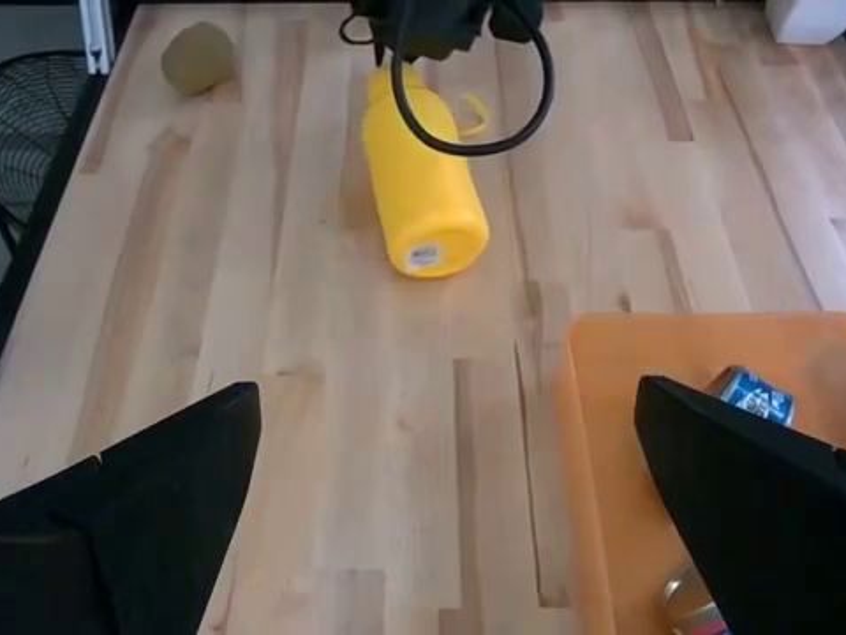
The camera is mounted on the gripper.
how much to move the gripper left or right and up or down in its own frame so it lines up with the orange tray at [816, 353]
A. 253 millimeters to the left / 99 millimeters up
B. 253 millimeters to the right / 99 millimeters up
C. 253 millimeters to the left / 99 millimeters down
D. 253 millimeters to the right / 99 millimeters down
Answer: D
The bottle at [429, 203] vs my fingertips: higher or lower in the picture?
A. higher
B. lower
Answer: A
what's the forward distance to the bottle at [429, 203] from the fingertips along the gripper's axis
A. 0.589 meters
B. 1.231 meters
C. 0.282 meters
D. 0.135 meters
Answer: C
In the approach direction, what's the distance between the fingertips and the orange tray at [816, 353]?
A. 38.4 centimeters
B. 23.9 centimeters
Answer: B
